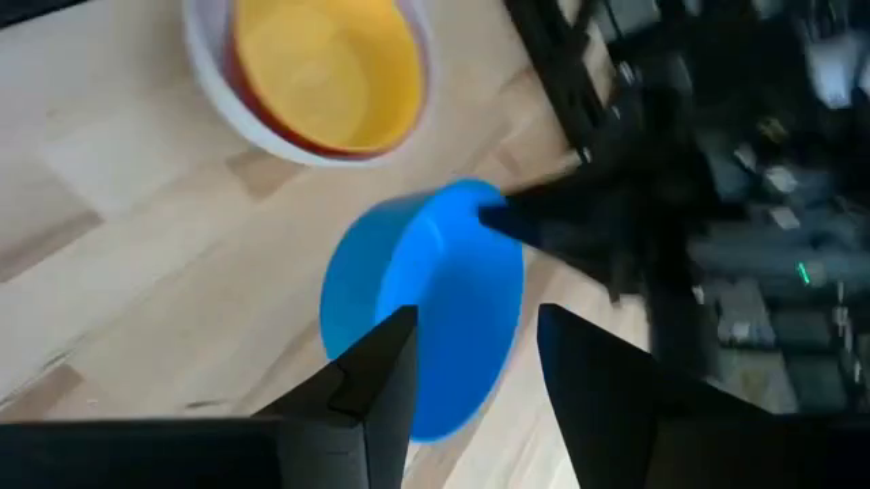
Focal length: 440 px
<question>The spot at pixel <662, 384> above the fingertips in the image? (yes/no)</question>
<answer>No</answer>
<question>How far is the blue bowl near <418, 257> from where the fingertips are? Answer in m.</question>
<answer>0.125</answer>
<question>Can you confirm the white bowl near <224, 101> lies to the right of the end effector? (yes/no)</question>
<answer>No</answer>
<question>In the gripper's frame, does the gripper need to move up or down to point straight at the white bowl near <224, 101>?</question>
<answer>up</answer>
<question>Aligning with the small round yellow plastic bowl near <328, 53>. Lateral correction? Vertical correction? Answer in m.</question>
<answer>left: 0.090 / up: 0.074</answer>
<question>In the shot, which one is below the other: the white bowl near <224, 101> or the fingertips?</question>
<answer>The fingertips</answer>
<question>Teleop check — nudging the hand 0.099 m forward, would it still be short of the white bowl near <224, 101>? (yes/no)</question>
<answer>Yes</answer>
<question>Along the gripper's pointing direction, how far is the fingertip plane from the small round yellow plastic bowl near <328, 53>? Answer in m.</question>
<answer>0.234</answer>
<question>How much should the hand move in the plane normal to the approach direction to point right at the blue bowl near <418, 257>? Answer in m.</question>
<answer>left: 0.024 / down: 0.031</answer>
